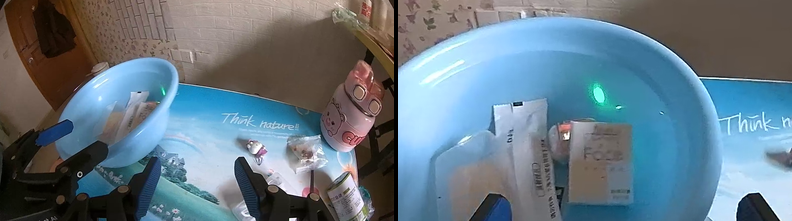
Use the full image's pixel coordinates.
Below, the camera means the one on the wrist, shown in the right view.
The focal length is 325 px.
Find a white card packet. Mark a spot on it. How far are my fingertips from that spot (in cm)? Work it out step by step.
Where the fingertips would meet: at (623, 193), depth ≈ 13.1 cm
White card packet: at (601, 163), depth ≈ 23.1 cm
Ahead = object depth - fingertip depth = 23.1 - 13.1 = 10.0 cm
Right of the fingertips ≈ -1.6 cm
Down from the fingertips ≈ 0.5 cm
Straight-line distance = √(ahead² + right² + down²) = √(10.0² + (-1.6)² + 0.5²) = 10.1 cm
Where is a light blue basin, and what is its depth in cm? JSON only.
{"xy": [413, 121], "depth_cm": 22.5}
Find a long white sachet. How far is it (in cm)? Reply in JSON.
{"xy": [535, 194], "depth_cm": 23.5}
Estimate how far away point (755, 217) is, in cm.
9.2
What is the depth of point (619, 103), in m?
0.28
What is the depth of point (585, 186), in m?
0.23
